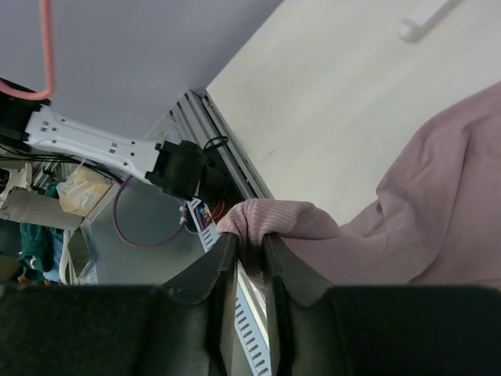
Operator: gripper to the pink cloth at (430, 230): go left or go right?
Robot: right
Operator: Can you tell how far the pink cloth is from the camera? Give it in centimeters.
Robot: approx. 33.5 cm
